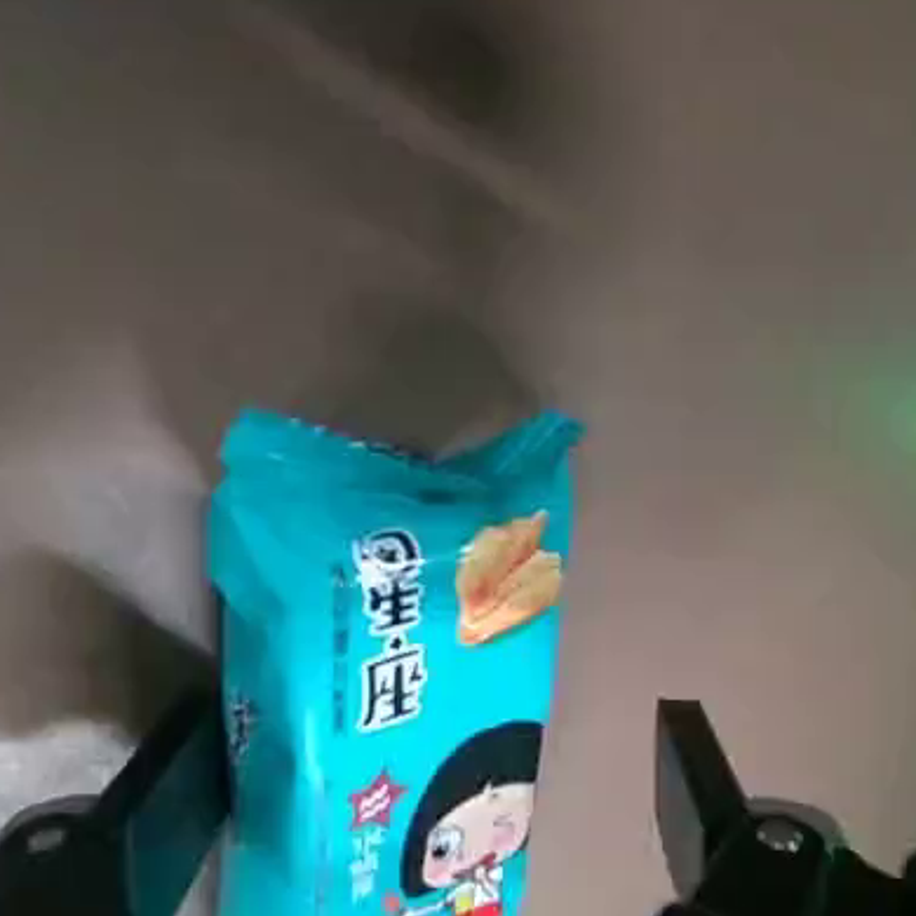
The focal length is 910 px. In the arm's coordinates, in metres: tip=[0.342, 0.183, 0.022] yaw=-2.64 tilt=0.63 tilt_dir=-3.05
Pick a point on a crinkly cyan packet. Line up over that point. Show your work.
Crinkly cyan packet: pixel (393, 684)
Where the gripper would land: (446, 721)
Error right in the picture ≈ -0.015 m
Error up in the picture ≈ 0.022 m
Picture right, in the arm's axes = (cos(yaw), sin(yaw)) = (cos(-2.64), sin(-2.64)) = (-0.877, -0.481)
Picture up, in the arm's axes = (-sin(yaw), cos(yaw)) = (0.481, -0.877)
Move = error right × picture right + error up × picture up = -0.015 × (-0.877, -0.481) + 0.022 × (0.481, -0.877) = (0.024, -0.012) m
Goal = tip + move = (0.342, 0.183) + (0.024, -0.012) = (0.366, 0.171) m
Length of the move = √(0.024² + (-0.012)²) = 0.027 m
Lined up before moving (within 0.02 m)? 0.027 ≥ 0.02, so no
